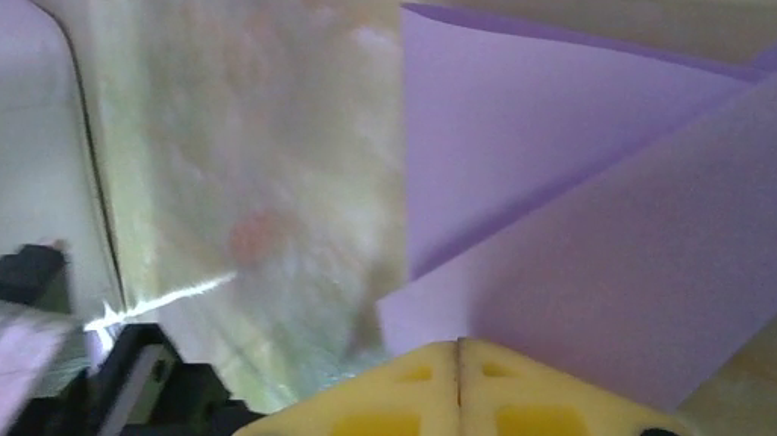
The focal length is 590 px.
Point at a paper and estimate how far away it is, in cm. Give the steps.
Location: (720, 220)
Edges: (616, 165), (727, 358)
Size in pixels = sqrt((727 - 616)**2 + (358 - 165)**2) = 223 px
Physical size ~ 2.9 cm
Depth = focal length * physical size / size in pixels = 590 * 2.9 / 223 = 7.7 cm
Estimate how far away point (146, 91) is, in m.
0.282
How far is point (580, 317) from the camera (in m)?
0.092
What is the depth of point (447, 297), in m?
0.114
